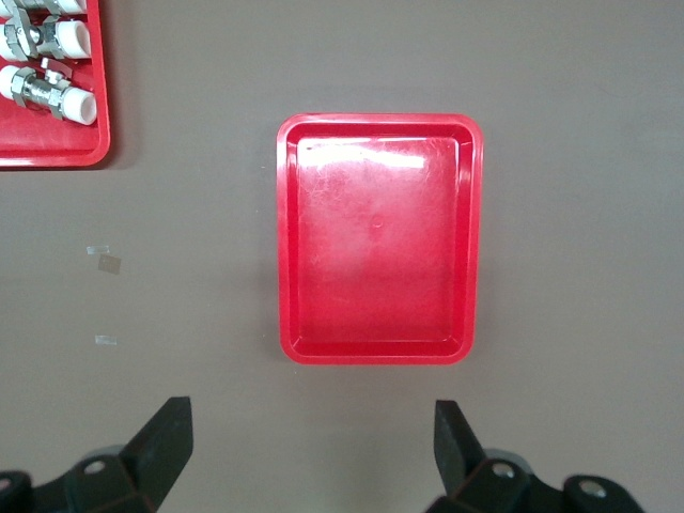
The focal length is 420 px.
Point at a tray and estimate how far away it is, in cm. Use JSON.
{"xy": [378, 189], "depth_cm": 56.2}
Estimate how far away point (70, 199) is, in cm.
56.7
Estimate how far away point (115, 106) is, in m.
0.548
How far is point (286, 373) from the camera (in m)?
0.604
